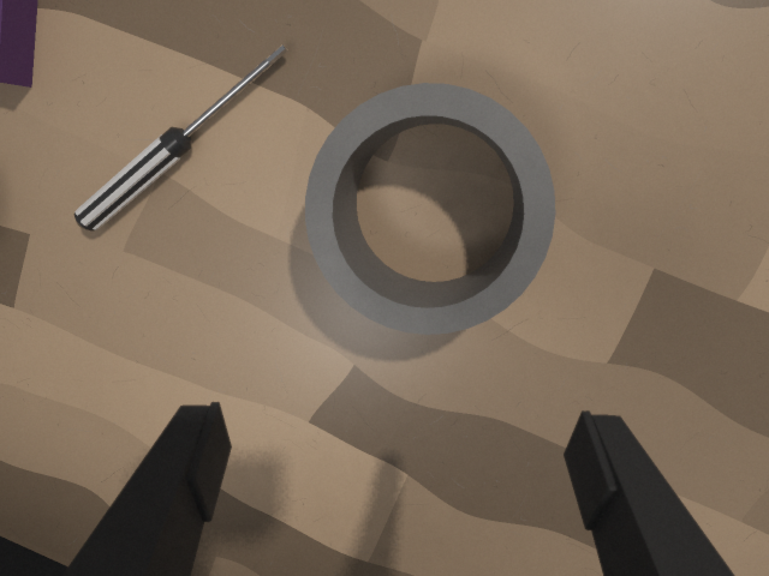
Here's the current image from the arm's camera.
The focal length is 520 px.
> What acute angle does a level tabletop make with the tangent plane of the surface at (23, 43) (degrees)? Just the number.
90
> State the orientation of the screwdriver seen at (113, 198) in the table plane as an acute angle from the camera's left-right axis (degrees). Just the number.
36
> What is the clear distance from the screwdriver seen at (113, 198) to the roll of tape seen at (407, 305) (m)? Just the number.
0.05
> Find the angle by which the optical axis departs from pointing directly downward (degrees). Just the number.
16
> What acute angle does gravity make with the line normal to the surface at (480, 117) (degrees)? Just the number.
0
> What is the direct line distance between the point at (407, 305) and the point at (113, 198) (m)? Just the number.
0.16
